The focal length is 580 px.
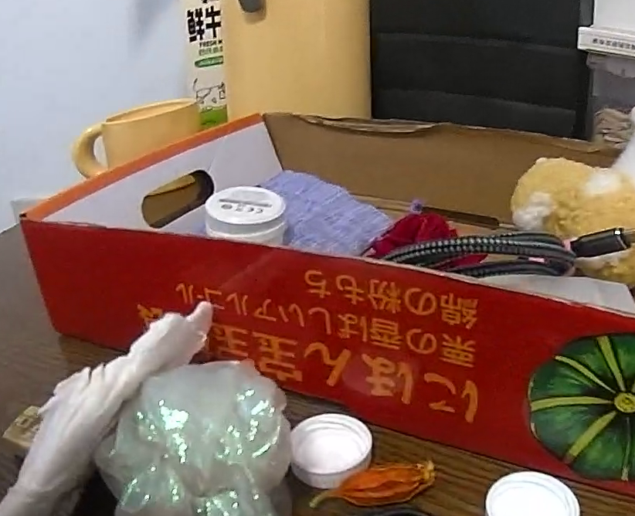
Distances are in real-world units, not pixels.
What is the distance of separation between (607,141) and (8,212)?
4.401 feet

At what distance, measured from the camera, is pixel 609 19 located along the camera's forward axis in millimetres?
552

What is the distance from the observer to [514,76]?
0.527 metres

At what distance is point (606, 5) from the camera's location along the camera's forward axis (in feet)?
1.797

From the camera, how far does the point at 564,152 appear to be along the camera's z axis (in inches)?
13.56

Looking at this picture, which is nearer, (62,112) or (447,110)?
(447,110)

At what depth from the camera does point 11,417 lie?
241 mm

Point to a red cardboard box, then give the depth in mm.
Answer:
(372, 355), 193 mm

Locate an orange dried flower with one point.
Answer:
(388, 480)

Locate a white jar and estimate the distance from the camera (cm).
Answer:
(246, 214), 28.2 cm

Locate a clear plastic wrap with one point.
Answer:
(202, 448)

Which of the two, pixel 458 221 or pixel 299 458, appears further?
pixel 458 221

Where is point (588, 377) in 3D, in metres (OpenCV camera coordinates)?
(0.080, 0.033, 0.154)

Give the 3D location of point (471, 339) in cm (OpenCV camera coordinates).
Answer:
(4.7, 2.4, 17.0)

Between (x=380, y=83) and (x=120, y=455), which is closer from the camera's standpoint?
(x=120, y=455)

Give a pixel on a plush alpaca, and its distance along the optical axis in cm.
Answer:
[619, 201], 26.5 cm

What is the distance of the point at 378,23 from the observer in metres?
0.590

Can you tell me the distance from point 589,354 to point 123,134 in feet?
1.524

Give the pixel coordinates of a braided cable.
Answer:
[504, 251]

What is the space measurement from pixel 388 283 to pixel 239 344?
77 millimetres

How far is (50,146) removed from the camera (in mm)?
1129

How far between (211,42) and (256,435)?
22.67 inches

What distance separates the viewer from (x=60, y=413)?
15.1 cm
